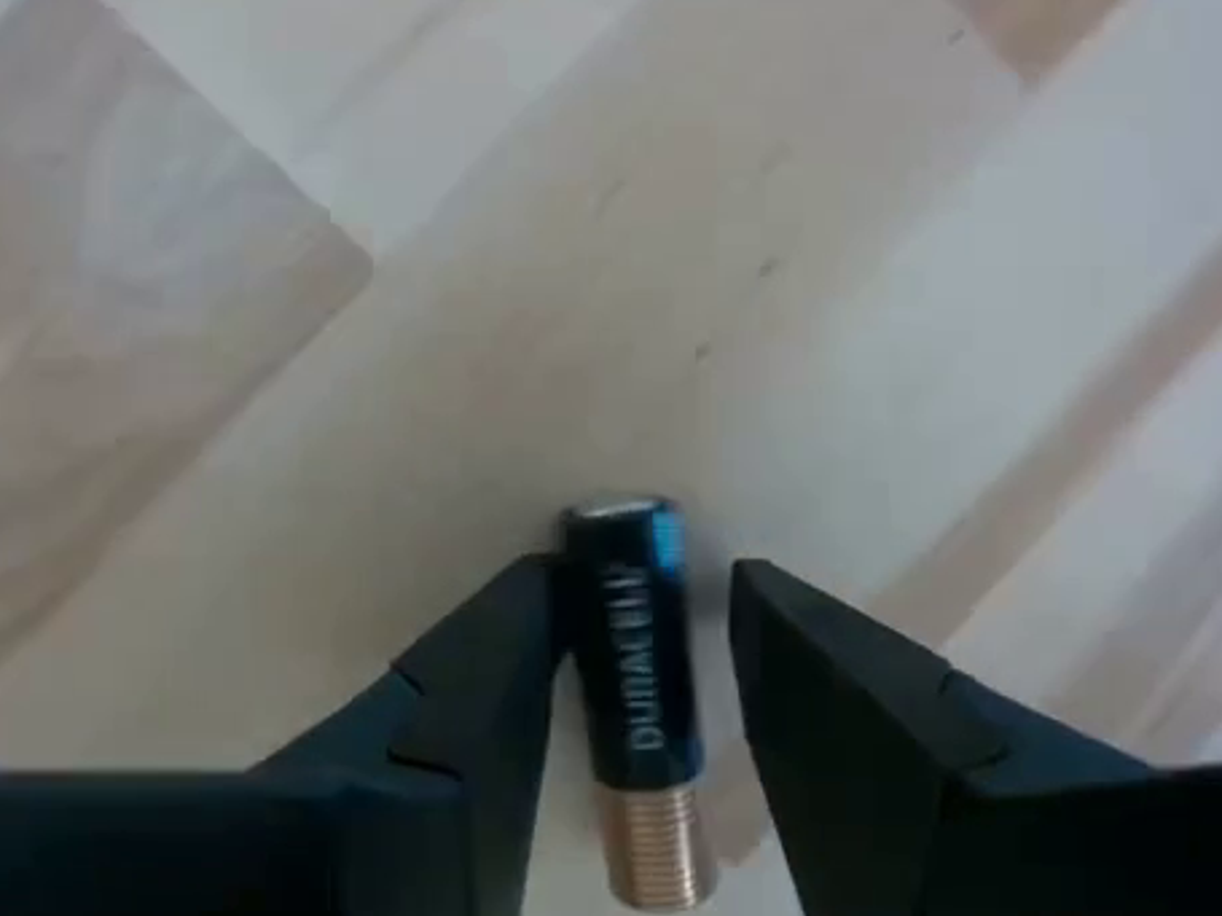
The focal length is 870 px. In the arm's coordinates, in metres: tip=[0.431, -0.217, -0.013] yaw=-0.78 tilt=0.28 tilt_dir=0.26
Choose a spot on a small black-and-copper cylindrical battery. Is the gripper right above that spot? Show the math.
Small black-and-copper cylindrical battery: pixel (640, 697)
Where the gripper would land: (634, 610)
Error right in the picture: about -0.005 m
Error up in the picture: about -0.002 m
Picture right, in the arm's axes = (cos(yaw), sin(yaw)) = (cos(-0.78), sin(-0.78)) = (0.711, -0.703)
Picture up, in the arm's axes = (-sin(yaw), cos(yaw)) = (0.703, 0.711)
Move = error right * picture right + error up * picture up = -0.005 * (0.711, -0.703) + (-0.002) * (0.703, 0.711) = (-0.005, 0.002) m
New position = tip + move = (0.431, -0.217) + (-0.005, 0.002) = (0.426, -0.215) m
Length of the move = sqrt((-0.005)^2 + 0.002^2) = 0.005 m
Lined up (within 0.02 m)? 0.005 < 0.02, so yes
